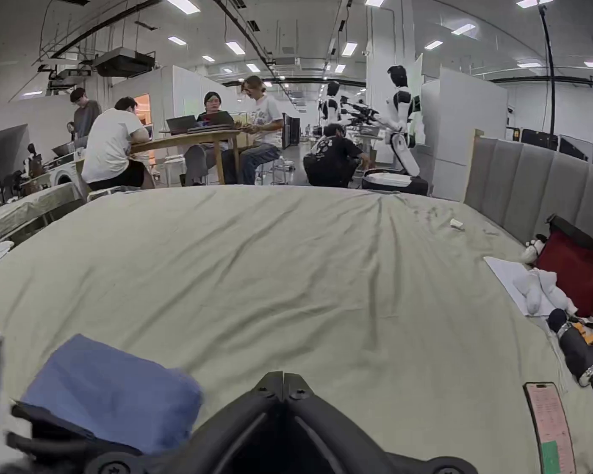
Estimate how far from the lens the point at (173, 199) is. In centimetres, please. 90.3 centimetres
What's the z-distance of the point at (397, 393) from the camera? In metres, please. 0.212 metres
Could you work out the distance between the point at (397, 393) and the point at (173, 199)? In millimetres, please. 982 millimetres
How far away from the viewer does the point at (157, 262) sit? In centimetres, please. 44.8 centimetres
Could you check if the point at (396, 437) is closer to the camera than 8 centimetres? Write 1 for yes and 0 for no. 0
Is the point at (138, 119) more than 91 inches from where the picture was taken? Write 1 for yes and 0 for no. 0
